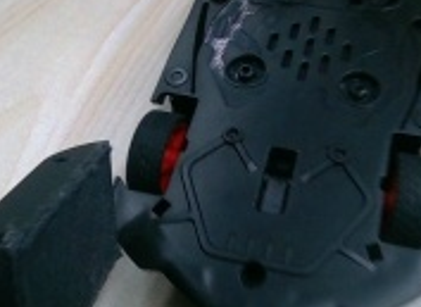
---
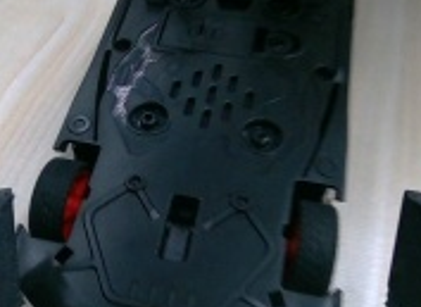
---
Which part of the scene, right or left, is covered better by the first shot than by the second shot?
left
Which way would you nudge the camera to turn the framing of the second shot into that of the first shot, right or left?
left
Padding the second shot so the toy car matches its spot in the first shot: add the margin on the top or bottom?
bottom
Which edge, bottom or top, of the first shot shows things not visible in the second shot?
bottom
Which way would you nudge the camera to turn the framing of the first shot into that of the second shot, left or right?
right
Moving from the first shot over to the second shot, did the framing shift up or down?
up
